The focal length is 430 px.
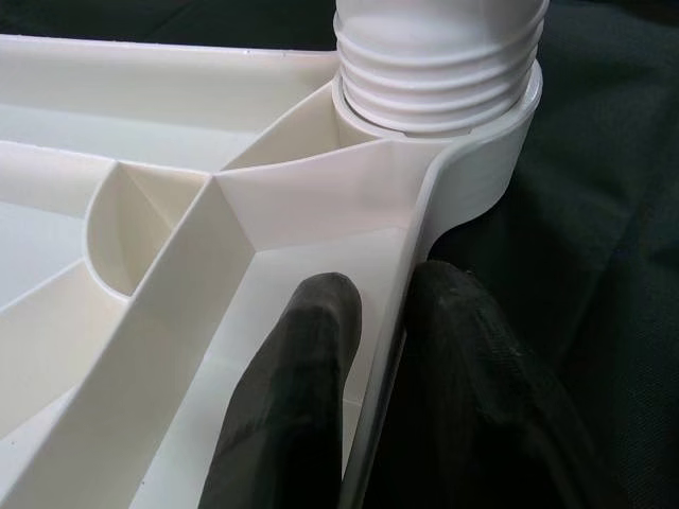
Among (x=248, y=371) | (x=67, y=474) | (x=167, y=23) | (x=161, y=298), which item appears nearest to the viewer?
(x=248, y=371)

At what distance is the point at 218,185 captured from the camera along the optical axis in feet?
0.434

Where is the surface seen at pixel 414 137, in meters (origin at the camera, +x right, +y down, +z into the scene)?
(0.019, -0.032, 0.115)

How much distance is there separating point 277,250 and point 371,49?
7.4 cm

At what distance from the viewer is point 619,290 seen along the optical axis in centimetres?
12.3

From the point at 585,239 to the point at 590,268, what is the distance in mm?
11

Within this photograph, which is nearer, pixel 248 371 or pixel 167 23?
pixel 248 371

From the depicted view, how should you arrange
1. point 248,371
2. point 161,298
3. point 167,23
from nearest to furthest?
point 248,371 < point 161,298 < point 167,23

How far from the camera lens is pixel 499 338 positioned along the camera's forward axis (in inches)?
2.56

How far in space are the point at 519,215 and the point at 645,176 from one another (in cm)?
4.8

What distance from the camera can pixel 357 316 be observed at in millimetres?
86

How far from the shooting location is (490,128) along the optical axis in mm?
112

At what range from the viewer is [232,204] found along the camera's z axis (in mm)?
136

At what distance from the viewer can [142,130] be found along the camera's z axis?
0.206 meters

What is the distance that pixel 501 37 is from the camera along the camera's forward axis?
9.2cm

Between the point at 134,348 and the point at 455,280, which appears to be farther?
the point at 134,348

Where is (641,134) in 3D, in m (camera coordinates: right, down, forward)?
(0.112, -0.045, 0.159)

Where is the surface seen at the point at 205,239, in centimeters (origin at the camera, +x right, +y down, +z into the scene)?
(-4.2, -0.5, 12.9)

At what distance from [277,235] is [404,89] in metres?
0.064

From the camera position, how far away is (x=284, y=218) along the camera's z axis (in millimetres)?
135

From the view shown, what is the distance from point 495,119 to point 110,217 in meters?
0.123

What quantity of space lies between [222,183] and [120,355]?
58mm

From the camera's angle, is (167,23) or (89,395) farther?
(167,23)
